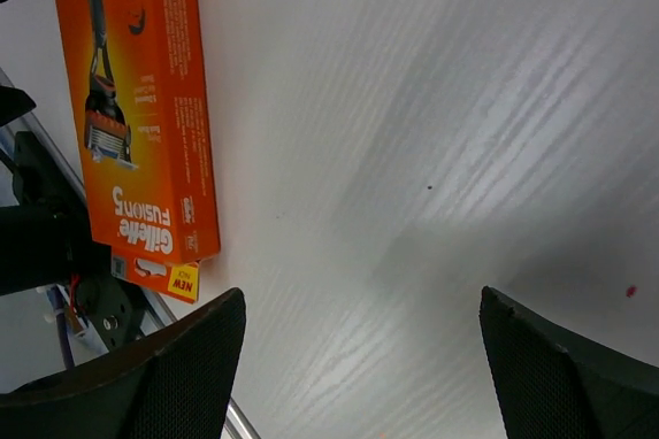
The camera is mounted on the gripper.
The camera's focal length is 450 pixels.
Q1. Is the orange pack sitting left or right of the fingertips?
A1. left

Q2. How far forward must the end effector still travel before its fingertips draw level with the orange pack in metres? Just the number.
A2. 0.140

